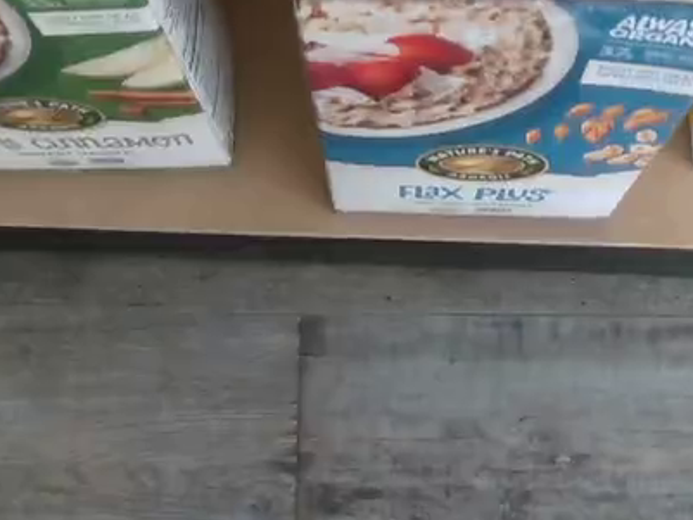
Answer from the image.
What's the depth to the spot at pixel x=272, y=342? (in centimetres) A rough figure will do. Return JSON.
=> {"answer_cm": 55}
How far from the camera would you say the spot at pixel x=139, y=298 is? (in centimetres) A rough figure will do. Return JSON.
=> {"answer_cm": 56}
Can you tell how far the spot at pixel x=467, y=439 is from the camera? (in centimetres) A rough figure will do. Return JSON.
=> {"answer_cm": 53}
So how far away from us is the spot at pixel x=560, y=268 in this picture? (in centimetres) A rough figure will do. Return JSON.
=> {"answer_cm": 54}
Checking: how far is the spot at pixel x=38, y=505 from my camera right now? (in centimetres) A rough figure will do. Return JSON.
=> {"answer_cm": 54}
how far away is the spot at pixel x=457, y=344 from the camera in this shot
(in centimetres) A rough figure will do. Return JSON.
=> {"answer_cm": 54}
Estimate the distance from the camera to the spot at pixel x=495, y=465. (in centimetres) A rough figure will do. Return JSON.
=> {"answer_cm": 53}
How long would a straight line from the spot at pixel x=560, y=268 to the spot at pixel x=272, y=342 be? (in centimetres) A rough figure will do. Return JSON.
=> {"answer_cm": 16}
